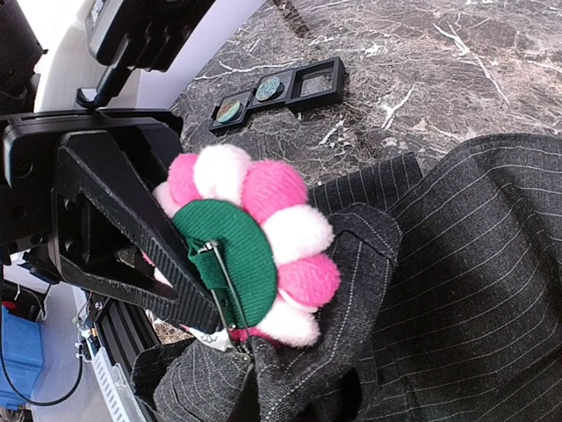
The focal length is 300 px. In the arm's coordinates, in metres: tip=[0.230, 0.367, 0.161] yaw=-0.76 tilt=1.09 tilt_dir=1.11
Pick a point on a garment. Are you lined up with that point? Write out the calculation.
Garment: at (440, 325)
Going straight down, the gripper lands at: (369, 367)
Error right in the picture ≈ 0.058 m
Error up in the picture ≈ 0.015 m
Picture right, in the arm's axes = (cos(yaw), sin(yaw)) = (cos(-0.76), sin(-0.76)) = (0.725, -0.689)
Picture up, in the arm's axes = (-sin(yaw), cos(yaw)) = (0.689, 0.725)
Move = error right × picture right + error up × picture up = 0.058 × (0.725, -0.689) + 0.015 × (0.689, 0.725) = (0.052, -0.029) m
Target = tip + move = (0.230, 0.367) + (0.052, -0.029) = (0.282, 0.338) m
Distance to move = √(0.052² + (-0.029)²) = 0.060 m
Lined up (within 0.02 m)? 0.060 ≥ 0.02, so no
